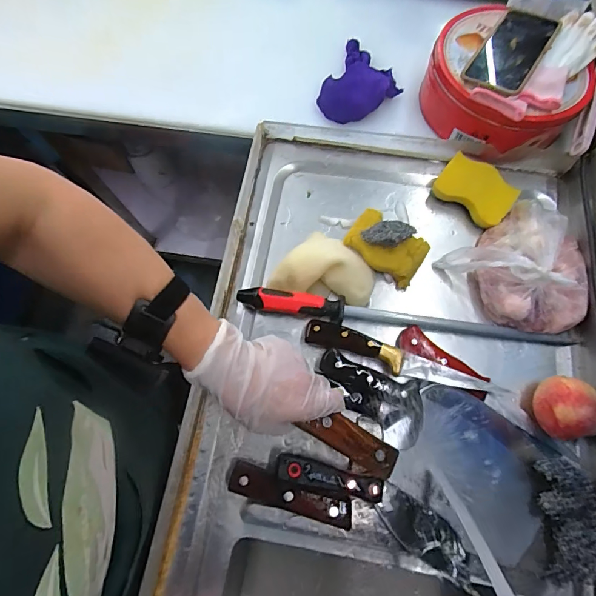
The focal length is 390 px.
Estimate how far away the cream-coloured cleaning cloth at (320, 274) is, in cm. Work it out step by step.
Edge pixels: (275, 267), (374, 287)
Real size ≈ 13.6 cm
Size in pixels = sqrt((374 - 275)^2 + (287 - 267)^2) = 101 px
Distance from the camera = focal length * real size / size in pixels = 390 * 13.6 / 101 = 52.5 cm
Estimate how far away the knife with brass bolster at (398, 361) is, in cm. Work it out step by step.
Edge pixels: (305, 328), (488, 393)
Real size ≈ 23.4 cm
Size in pixels = sqrt((488 - 305)^2 + (393 - 328)^2) = 194 px
Distance from the camera = focal length * real size / size in pixels = 390 * 23.4 / 194 = 47.0 cm
